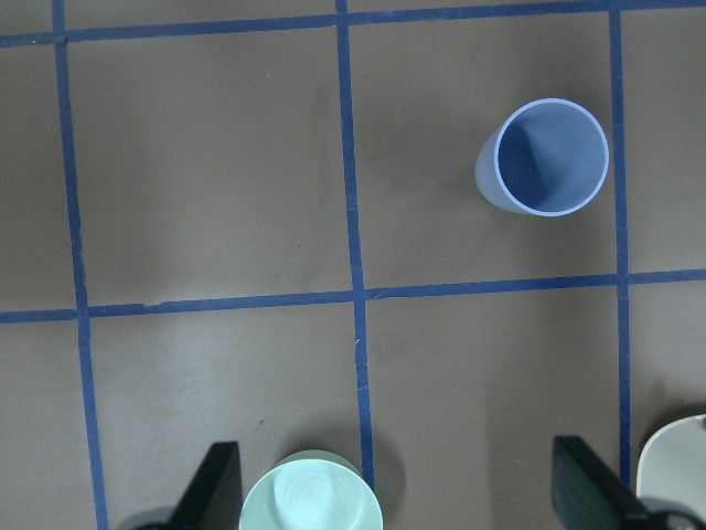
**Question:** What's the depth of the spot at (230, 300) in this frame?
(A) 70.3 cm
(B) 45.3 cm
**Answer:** (B) 45.3 cm

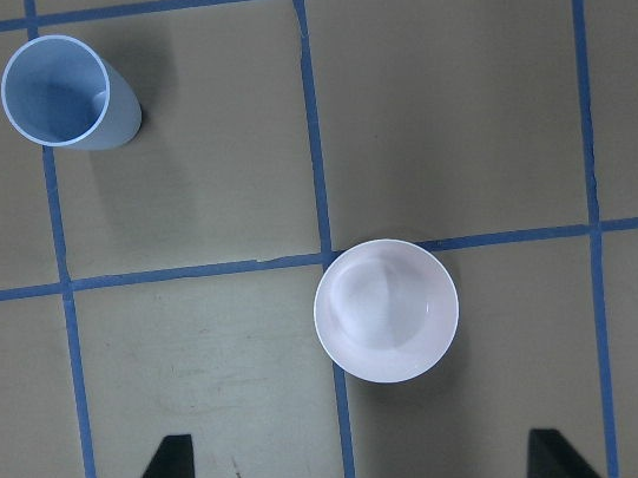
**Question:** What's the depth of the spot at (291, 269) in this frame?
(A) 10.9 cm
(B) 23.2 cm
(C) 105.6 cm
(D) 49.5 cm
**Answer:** (D) 49.5 cm

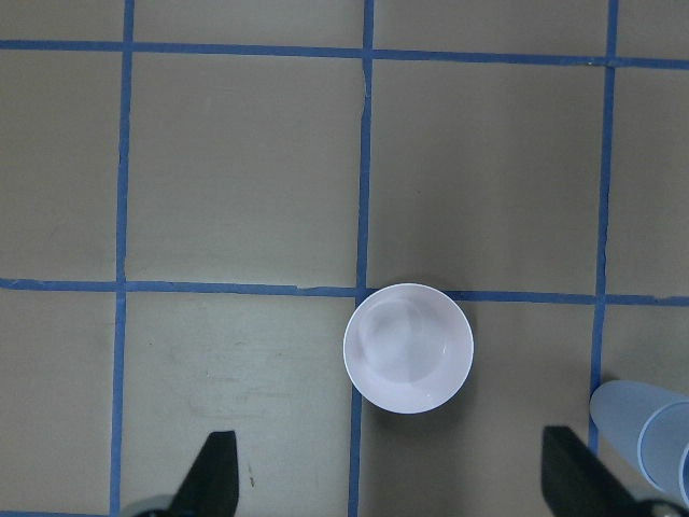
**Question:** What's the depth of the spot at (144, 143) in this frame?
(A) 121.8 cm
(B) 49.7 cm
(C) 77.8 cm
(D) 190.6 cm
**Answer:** (B) 49.7 cm

